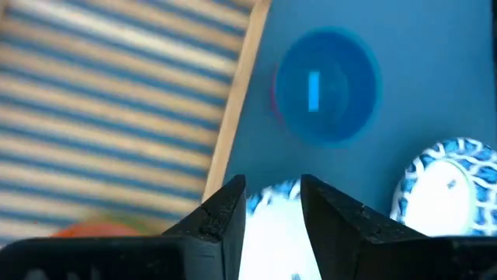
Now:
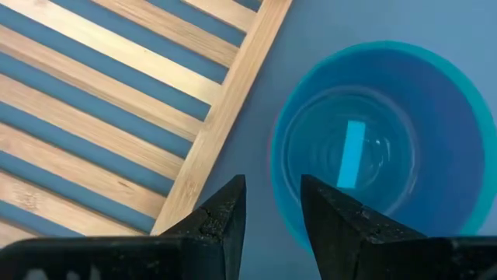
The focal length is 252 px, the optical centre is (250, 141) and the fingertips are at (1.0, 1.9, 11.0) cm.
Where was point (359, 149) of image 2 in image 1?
[317, 89]
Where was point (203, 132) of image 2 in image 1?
[232, 93]
